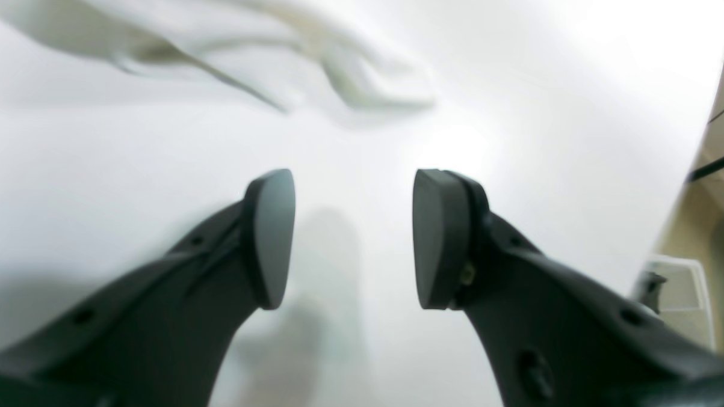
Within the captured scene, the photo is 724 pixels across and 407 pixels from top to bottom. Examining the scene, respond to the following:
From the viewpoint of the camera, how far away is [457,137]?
0.652 feet

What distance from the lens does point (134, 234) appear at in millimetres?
127

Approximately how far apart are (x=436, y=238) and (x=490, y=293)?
1.9 centimetres

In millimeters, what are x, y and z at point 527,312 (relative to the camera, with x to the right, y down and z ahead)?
(36, 24, 70)

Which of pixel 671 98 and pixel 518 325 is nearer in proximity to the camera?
pixel 518 325

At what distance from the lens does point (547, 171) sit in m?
0.212

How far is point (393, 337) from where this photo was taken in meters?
0.150

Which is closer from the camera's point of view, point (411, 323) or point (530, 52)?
point (411, 323)

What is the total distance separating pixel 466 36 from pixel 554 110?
8.1cm

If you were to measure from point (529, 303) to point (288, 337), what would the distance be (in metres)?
0.101

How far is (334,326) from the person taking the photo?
145mm

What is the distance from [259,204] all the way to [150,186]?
0.079 meters

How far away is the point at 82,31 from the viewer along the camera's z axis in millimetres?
150

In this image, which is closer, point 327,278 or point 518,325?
point 518,325

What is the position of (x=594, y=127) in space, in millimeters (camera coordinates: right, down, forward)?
(171, -56, 240)

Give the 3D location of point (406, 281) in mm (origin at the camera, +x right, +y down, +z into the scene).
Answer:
(22, 38, 161)

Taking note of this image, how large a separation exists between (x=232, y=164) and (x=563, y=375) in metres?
0.143

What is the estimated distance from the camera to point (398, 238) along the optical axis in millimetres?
166

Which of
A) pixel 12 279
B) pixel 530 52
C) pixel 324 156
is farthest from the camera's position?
pixel 530 52

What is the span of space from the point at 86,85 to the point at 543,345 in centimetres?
19.3

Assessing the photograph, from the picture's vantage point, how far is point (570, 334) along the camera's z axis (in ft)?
0.195

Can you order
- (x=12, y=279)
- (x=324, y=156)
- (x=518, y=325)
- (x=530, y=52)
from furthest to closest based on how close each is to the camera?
(x=530, y=52)
(x=324, y=156)
(x=12, y=279)
(x=518, y=325)

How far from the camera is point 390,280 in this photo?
0.158 m
